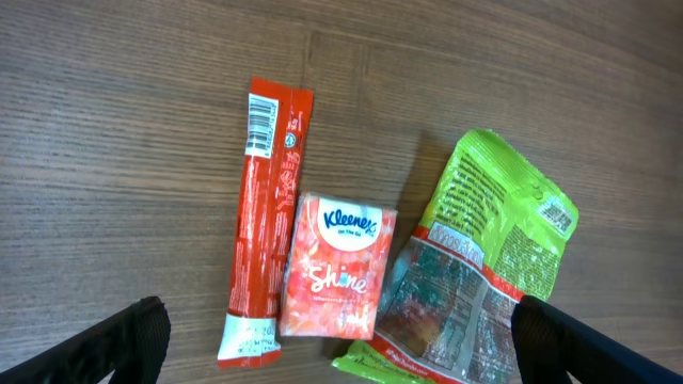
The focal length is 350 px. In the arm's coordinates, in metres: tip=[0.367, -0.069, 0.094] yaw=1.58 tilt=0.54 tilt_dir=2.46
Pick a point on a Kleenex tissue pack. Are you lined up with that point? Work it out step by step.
Kleenex tissue pack: at (340, 266)
Spot straight below the gripper: (277, 247)
Error right in the picture: about 0.031 m
Error up in the picture: about -0.009 m
Picture right, in the arm's axes = (cos(yaw), sin(yaw)) = (cos(1.58), sin(1.58)) = (-0.009, 1.000)
Picture up, in the arm's axes = (-sin(yaw), cos(yaw)) = (-1.000, -0.009)
Move = error right * picture right + error up * picture up = 0.031 * (-0.009, 1.000) + (-0.009) * (-1.000, -0.009) = (0.009, 0.031) m
Target = tip + move = (0.367, -0.069) + (0.009, 0.031) = (0.376, -0.038) m
Distance to move = sqrt(0.009^2 + 0.031^2) = 0.032 m
Lined up (within 0.02 m)? 0.032 >= 0.02, so no
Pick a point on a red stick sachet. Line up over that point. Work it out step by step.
Red stick sachet: at (265, 213)
Spot straight below the gripper: (277, 247)
Error right in the picture: about -0.006 m
Error up in the picture: about 0.018 m
Picture right, in the arm's axes = (cos(yaw), sin(yaw)) = (cos(1.58), sin(1.58)) = (-0.009, 1.000)
Picture up, in the arm's axes = (-sin(yaw), cos(yaw)) = (-1.000, -0.009)
Move = error right * picture right + error up * picture up = -0.006 * (-0.009, 1.000) + 0.018 * (-1.000, -0.009) = (-0.018, -0.006) m
Target = tip + move = (0.367, -0.069) + (-0.018, -0.006) = (0.349, -0.075) m
Distance to move = sqrt((-0.018)^2 + (-0.006)^2) = 0.019 m
Lined up before moving (within 0.02 m)? 0.019 < 0.02, so yes
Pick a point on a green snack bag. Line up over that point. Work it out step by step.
Green snack bag: at (481, 266)
Spot straight below the gripper: (277, 247)
Error right in the picture: about 0.131 m
Error up in the picture: about -0.019 m
Picture right, in the arm's axes = (cos(yaw), sin(yaw)) = (cos(1.58), sin(1.58)) = (-0.009, 1.000)
Picture up, in the arm's axes = (-sin(yaw), cos(yaw)) = (-1.000, -0.009)
Move = error right * picture right + error up * picture up = 0.131 * (-0.009, 1.000) + (-0.019) * (-1.000, -0.009) = (0.018, 0.131) m
Target = tip + move = (0.367, -0.069) + (0.018, 0.131) = (0.385, 0.062) m
Distance to move = sqrt(0.018^2 + 0.131^2) = 0.132 m
Lined up before moving (within 0.02 m)? 0.132 >= 0.02, so no
